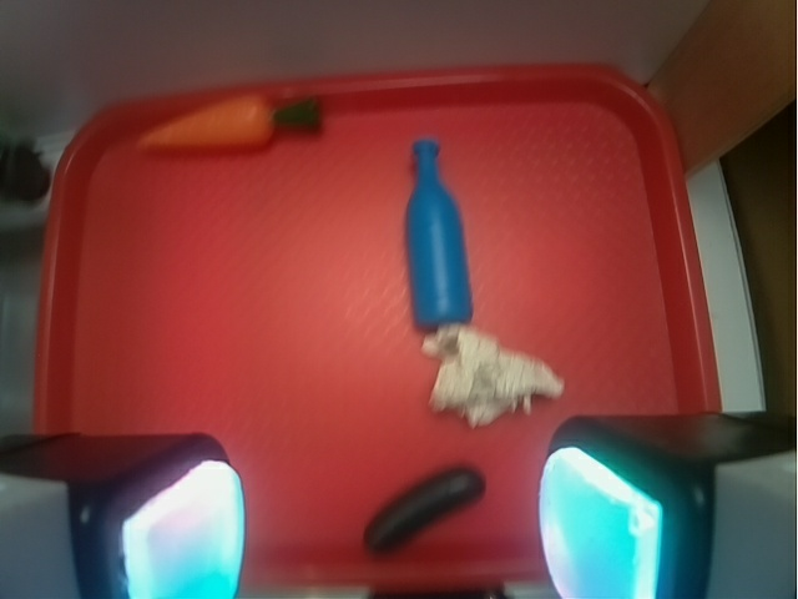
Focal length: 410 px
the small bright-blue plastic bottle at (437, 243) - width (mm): 35
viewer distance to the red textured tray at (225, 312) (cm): 26
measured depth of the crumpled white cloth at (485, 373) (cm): 23
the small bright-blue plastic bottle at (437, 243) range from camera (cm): 24
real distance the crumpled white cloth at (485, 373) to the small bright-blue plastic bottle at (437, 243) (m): 0.08
